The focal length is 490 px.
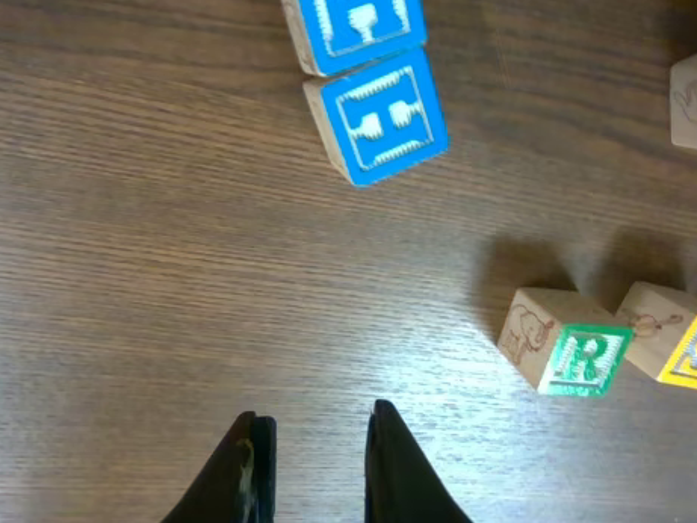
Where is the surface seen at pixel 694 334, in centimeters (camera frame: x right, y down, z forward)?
(12.8, 2.7, 19.3)

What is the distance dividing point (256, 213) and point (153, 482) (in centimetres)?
12.7

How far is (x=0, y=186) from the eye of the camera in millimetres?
146

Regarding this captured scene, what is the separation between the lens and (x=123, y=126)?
5.85 inches

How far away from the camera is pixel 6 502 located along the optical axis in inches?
7.45

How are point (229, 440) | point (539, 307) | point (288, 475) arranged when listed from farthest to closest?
1. point (288, 475)
2. point (539, 307)
3. point (229, 440)

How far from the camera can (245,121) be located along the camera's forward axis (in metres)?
0.157

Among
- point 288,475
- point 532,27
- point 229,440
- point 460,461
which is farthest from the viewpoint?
point 460,461

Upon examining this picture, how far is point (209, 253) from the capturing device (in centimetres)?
17.1

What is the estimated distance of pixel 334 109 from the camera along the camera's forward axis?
0.133 meters

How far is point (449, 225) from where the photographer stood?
18.9 cm

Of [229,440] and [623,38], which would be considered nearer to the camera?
[229,440]

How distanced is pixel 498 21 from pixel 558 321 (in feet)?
0.344

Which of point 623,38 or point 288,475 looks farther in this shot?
point 288,475

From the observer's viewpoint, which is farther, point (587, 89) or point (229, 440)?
point (587, 89)

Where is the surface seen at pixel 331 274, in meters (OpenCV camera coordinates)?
(-0.007, 0.005, 0.185)

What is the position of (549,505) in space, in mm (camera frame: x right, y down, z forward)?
(104, 127, 264)

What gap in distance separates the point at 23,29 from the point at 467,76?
13.8 centimetres

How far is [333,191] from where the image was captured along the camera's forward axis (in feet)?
0.567

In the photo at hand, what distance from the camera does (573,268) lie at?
0.685 feet

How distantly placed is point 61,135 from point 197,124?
4.2 cm

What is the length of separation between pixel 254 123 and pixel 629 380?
20.7 centimetres

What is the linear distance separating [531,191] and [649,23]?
6.7cm
